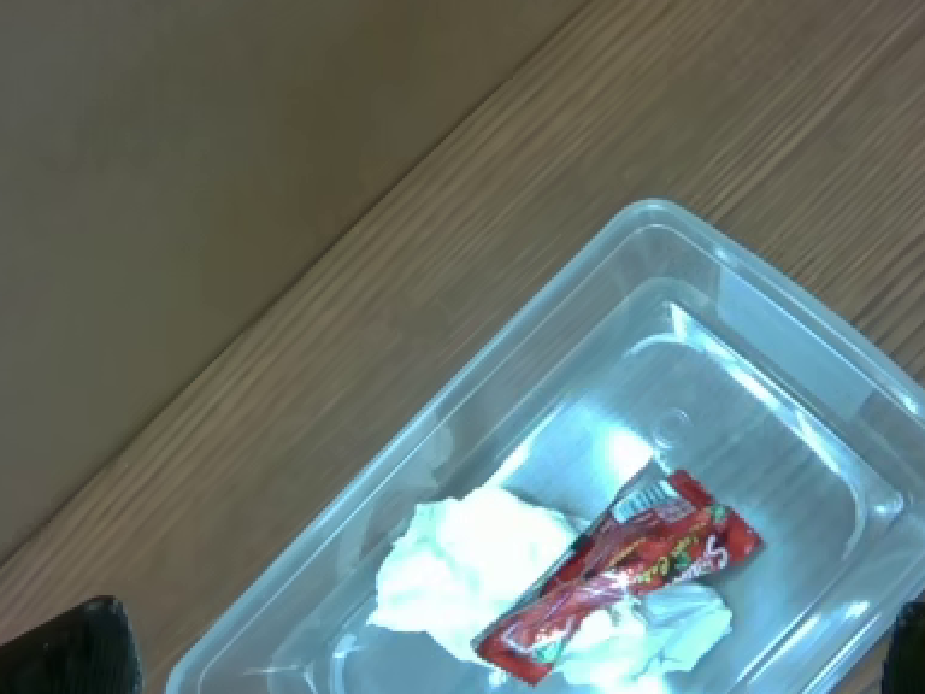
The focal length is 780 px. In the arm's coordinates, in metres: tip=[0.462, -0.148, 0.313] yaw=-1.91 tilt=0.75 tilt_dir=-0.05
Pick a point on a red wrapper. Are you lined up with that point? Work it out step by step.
Red wrapper: pixel (666, 538)
Spot straight below the gripper: (667, 599)
Gap right in the picture ≈ 0.001 m
Gap up in the picture ≈ 0.028 m
Picture right, in the arm's axes = (cos(yaw), sin(yaw)) = (cos(-1.91), sin(-1.91)) = (-0.333, -0.943)
Picture up, in the arm's axes = (-sin(yaw), cos(yaw)) = (0.943, -0.333)
Move = gap right · picture right + gap up · picture up = 0.001 · (-0.333, -0.943) + 0.028 · (0.943, -0.333) = (0.026, -0.010) m
Goal = tip + move = (0.462, -0.148) + (0.026, -0.010) = (0.488, -0.158) m
Length of the move = √(0.026² + (-0.010)²) = 0.028 m
Lined up (within 0.02 m)? 0.028 ≥ 0.02, so no
